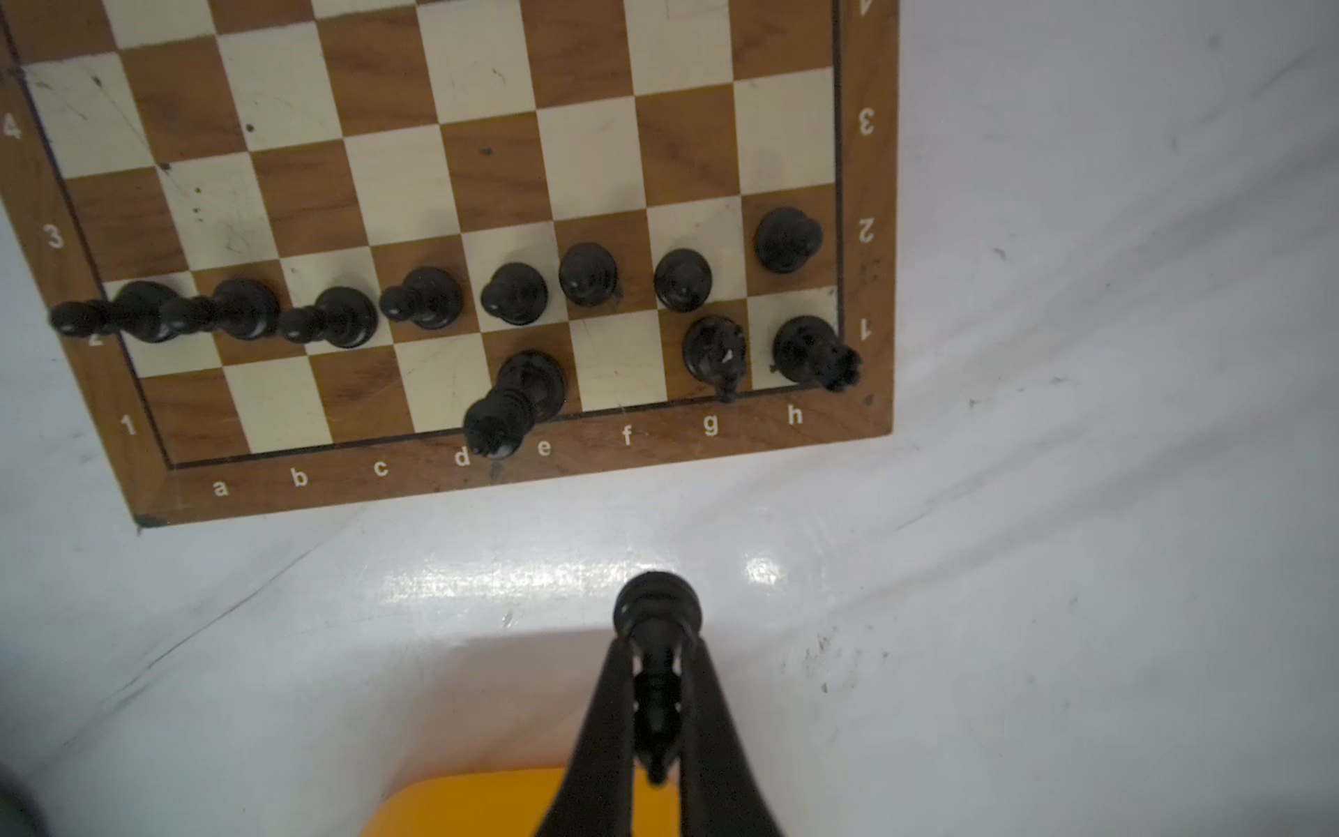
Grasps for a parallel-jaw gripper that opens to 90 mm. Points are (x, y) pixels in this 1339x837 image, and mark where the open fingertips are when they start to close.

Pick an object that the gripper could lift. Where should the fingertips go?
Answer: [[379, 287], [474, 306]]

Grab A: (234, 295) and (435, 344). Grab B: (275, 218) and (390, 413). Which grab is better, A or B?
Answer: B

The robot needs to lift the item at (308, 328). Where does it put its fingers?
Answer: [[326, 196], [363, 432]]

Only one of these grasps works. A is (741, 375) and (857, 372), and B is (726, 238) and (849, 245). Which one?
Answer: B

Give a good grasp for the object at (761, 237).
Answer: [[727, 243], [847, 239]]

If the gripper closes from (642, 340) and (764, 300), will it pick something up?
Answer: Yes

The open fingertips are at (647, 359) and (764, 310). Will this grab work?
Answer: Yes

